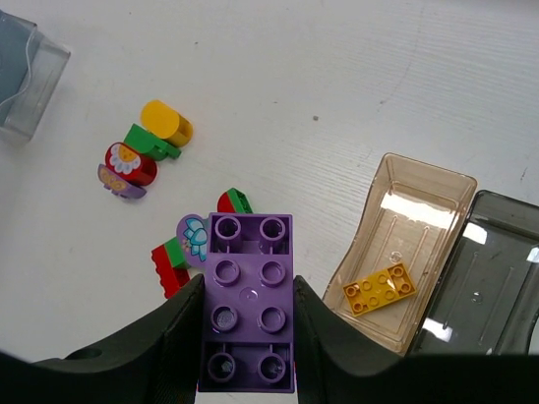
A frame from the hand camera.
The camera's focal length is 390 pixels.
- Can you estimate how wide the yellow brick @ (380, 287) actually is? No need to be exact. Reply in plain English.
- roughly 32 millimetres
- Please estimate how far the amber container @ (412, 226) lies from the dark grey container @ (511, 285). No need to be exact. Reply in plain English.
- Around 102 millimetres, point to point.
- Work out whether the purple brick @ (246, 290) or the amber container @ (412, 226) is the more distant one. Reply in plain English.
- The amber container, by depth.
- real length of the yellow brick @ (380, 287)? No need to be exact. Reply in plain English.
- Roughly 63 millimetres.
